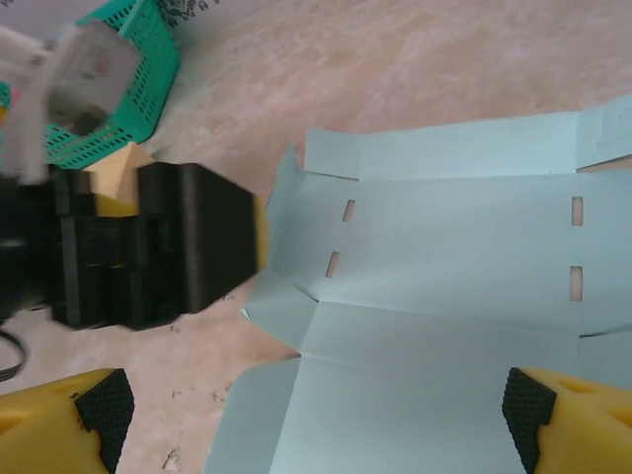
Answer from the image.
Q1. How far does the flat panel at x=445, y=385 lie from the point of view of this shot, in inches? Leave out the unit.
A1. 7.9

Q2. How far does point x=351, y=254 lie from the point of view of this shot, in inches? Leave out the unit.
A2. 10.7

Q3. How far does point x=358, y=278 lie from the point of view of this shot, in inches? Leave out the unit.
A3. 10.2

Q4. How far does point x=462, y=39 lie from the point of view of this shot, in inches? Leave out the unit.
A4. 13.5

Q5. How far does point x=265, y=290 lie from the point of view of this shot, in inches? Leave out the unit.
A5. 9.9

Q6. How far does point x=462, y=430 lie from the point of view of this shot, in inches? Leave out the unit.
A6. 7.3

